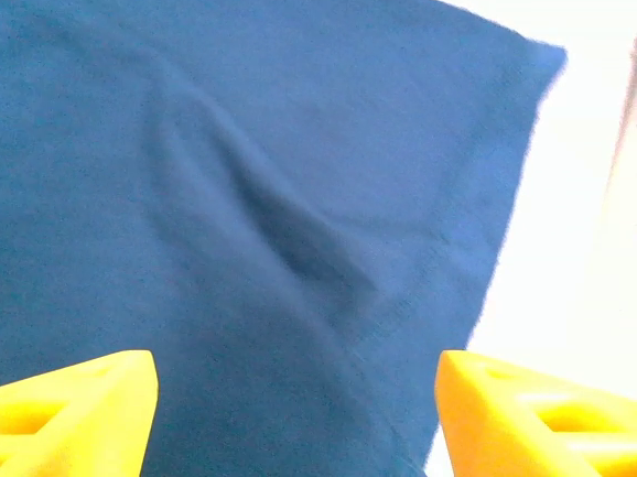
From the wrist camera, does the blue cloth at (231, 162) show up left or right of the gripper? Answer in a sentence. The side of the gripper that the blue cloth at (231, 162) is on is the left.
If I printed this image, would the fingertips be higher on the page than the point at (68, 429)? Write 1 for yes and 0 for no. 1.
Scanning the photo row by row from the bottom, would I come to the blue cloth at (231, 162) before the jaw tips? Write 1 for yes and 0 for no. 0.
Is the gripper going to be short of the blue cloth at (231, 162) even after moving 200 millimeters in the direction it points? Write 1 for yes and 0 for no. 0
